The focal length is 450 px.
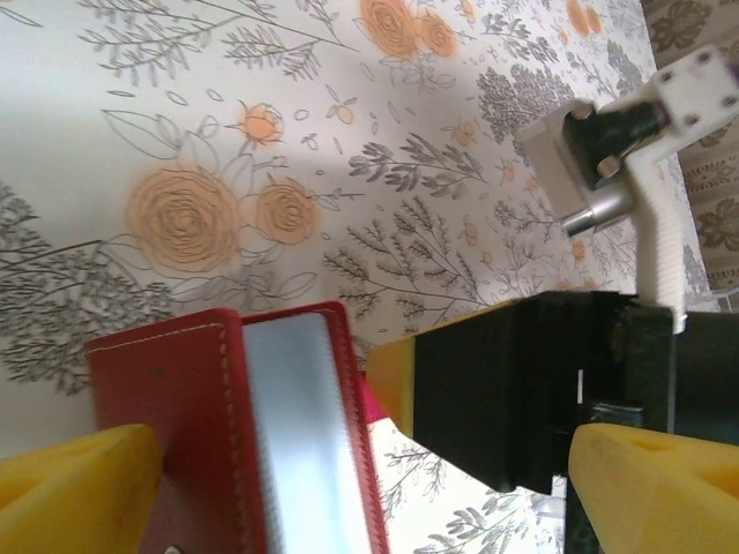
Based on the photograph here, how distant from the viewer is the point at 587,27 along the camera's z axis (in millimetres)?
449

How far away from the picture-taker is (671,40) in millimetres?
615

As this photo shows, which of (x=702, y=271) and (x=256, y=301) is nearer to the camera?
(x=256, y=301)

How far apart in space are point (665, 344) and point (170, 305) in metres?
0.15

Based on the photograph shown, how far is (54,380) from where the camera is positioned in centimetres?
12.9

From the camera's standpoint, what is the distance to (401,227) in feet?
0.75

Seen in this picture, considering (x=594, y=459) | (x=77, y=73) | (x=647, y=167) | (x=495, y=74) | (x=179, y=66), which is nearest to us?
(x=594, y=459)

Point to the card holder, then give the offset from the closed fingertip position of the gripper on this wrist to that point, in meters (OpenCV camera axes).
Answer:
(173, 392), offset (-0.046, -0.009, 0.005)

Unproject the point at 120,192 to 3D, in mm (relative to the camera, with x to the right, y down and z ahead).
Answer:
(-85, -29, 150)

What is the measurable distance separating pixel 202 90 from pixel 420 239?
4.85 inches

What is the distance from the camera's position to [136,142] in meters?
0.16

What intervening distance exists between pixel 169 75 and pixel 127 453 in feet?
0.47

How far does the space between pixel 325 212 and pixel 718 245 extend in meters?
0.60

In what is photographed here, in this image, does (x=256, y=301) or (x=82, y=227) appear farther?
(x=256, y=301)

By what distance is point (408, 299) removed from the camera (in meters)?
0.22

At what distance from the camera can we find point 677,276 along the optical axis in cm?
12.2

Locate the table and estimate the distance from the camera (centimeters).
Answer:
[346,173], 21.4 centimeters

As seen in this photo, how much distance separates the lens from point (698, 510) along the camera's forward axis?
6.6 cm

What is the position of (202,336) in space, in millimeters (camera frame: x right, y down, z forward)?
(-35, 12, 91)
